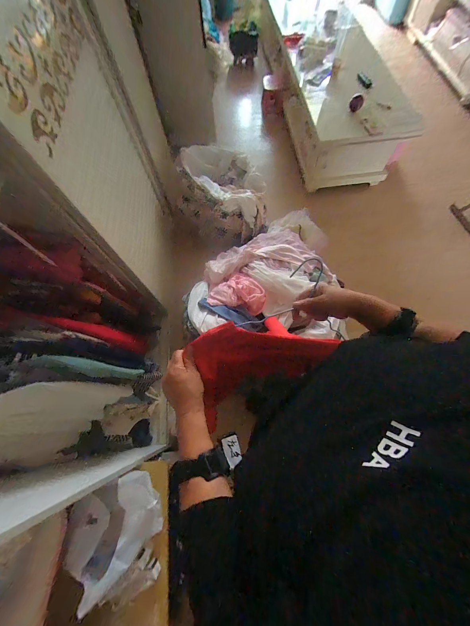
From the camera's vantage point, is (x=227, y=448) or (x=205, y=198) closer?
(x=227, y=448)

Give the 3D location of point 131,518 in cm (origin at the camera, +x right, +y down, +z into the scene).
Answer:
(-31.5, 62.3, 69.6)

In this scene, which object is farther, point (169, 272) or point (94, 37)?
point (169, 272)

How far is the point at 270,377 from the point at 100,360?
588 mm

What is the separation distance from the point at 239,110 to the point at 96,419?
2364mm

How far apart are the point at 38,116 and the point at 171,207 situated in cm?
85.6

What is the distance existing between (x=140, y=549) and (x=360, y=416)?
30.73 inches

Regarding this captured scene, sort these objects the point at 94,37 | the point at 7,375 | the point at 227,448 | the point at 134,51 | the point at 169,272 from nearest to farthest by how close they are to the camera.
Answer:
1. the point at 227,448
2. the point at 7,375
3. the point at 94,37
4. the point at 134,51
5. the point at 169,272

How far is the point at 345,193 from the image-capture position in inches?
72.12

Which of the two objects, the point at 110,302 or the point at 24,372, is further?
the point at 110,302

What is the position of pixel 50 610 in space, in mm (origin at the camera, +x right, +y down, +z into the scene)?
(-505, 814, 630)

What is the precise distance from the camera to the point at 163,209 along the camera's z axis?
1.405m

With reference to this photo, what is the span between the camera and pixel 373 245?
1794 mm

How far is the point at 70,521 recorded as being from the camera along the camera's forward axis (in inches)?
26.34

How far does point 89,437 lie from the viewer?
3.037ft

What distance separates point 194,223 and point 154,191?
0.276m

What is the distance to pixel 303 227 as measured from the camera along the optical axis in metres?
1.474

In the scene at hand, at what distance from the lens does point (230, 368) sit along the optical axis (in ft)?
1.447

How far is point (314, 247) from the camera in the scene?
1.641m

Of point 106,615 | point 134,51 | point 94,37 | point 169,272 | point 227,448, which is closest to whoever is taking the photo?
point 227,448

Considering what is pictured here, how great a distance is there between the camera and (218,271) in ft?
3.426

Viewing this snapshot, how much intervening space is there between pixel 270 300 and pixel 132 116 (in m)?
1.112

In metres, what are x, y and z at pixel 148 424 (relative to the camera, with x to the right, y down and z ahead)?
(-0.428, 0.554, 1.139)
